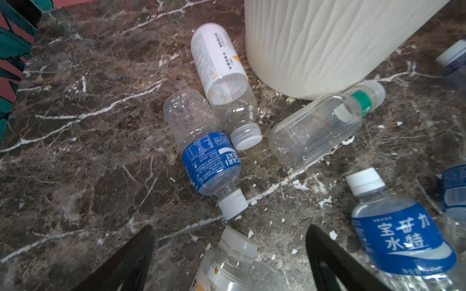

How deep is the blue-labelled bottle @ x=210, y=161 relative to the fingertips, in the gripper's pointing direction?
Close to 0.088 meters.
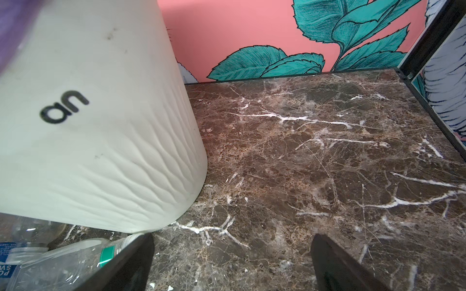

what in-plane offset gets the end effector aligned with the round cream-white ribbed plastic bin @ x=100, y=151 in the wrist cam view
Approximately 0.096 meters to the left and 0.032 meters up.
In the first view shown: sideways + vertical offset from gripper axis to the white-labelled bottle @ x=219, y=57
0.009 meters to the left and 0.082 meters up to line up with the white-labelled bottle @ x=219, y=57.
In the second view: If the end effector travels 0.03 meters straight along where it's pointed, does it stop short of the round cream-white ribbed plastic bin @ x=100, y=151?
Yes.
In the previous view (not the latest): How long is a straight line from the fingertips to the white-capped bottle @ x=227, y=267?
Around 0.085 meters to the white-capped bottle @ x=227, y=267.
